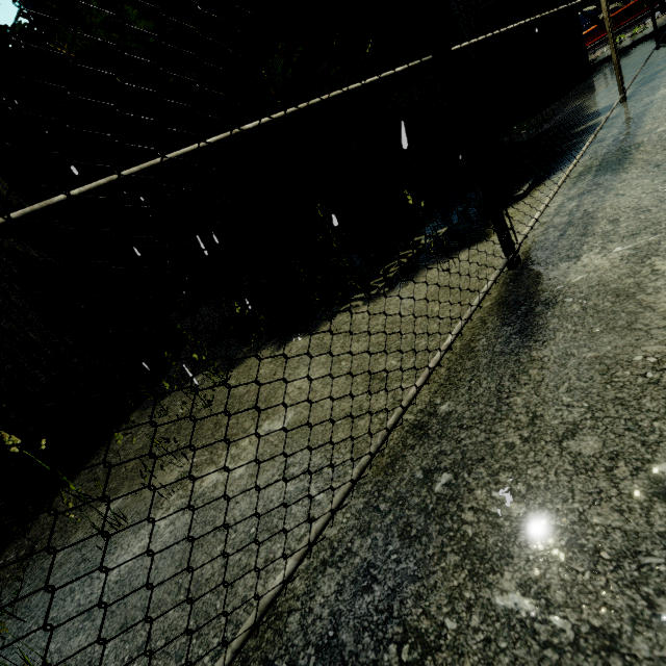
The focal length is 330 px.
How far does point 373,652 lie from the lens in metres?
0.99

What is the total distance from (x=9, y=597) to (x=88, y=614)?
1.19 meters

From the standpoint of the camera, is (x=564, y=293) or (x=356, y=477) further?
(x=564, y=293)

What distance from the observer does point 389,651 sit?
38.3 inches

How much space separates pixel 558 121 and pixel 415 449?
828 centimetres

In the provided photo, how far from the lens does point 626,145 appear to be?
350 cm

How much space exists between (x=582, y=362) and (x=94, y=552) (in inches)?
125

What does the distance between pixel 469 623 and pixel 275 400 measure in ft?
6.74

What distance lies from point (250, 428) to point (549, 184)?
405 centimetres

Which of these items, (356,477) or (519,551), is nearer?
(519,551)

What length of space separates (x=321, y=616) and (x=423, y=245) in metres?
4.05

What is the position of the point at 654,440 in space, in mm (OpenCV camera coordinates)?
(1054, 353, 1093)

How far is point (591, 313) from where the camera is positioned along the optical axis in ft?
5.59

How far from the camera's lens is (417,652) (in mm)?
942

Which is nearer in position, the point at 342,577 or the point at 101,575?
the point at 342,577

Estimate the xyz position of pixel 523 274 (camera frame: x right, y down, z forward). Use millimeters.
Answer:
(1362, -419, 2375)

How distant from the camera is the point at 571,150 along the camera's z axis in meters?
4.43

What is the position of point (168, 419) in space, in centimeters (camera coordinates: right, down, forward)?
(-190, 100, 384)

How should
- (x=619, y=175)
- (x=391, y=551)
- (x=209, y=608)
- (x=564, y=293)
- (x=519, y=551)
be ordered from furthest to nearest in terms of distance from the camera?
(x=619, y=175) → (x=564, y=293) → (x=209, y=608) → (x=391, y=551) → (x=519, y=551)

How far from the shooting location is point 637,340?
4.70ft

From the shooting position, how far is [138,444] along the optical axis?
364 cm

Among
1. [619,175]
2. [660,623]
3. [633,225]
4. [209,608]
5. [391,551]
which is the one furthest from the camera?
[619,175]

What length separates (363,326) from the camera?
3119mm
